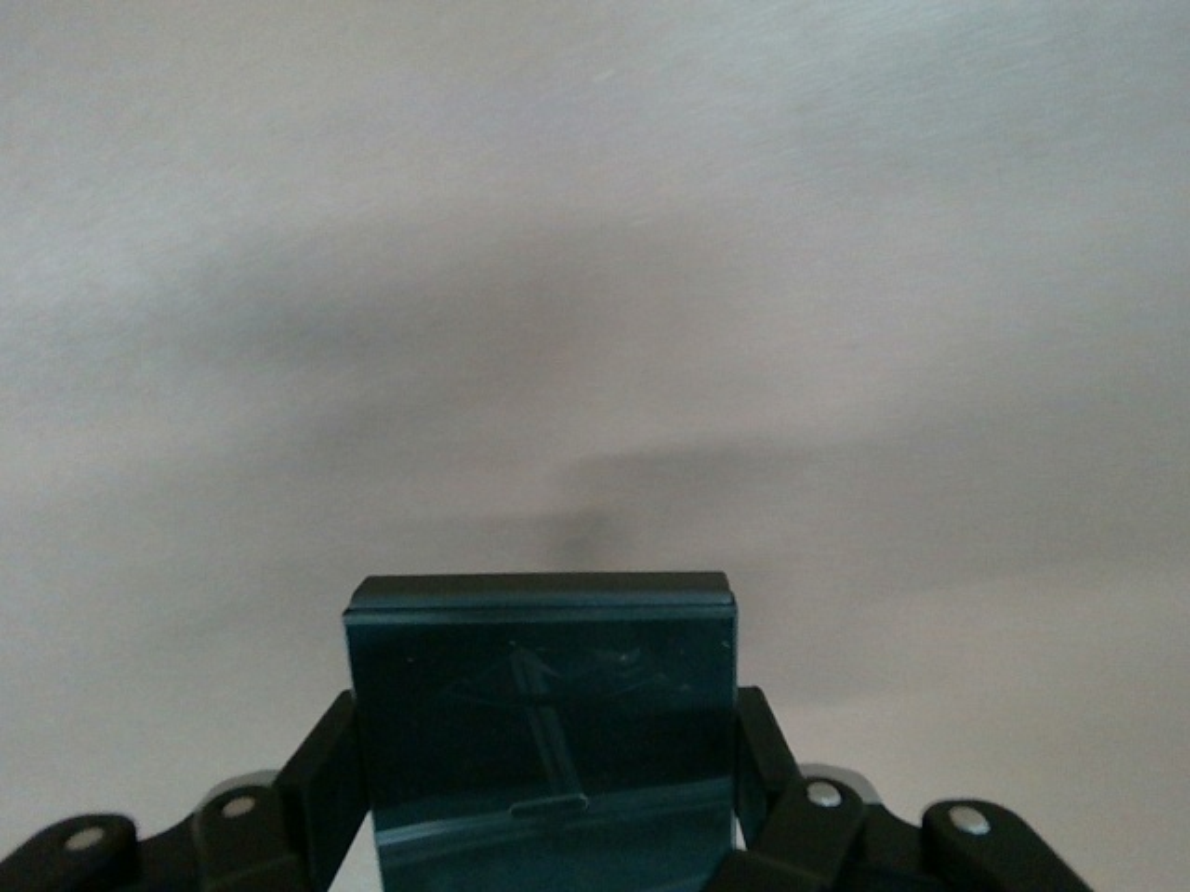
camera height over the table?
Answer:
181 mm.
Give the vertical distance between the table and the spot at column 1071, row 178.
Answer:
0 mm.
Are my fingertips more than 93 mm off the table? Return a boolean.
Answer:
False.
